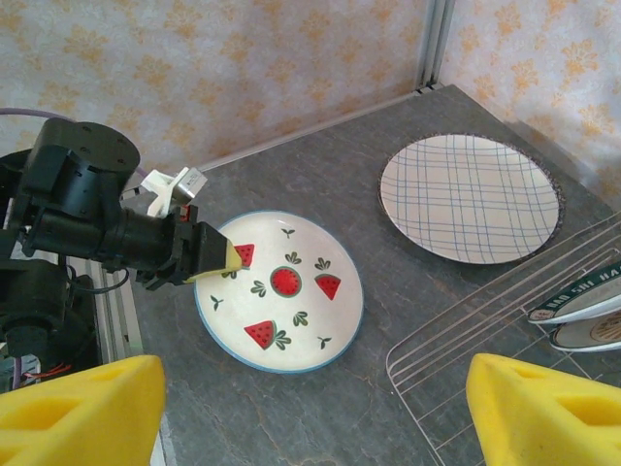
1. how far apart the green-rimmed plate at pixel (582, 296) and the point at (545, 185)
19 centimetres
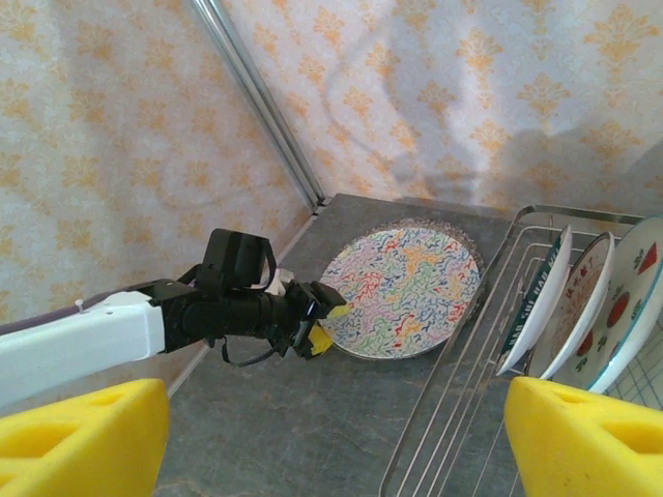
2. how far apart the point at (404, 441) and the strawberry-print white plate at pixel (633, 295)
30 centimetres
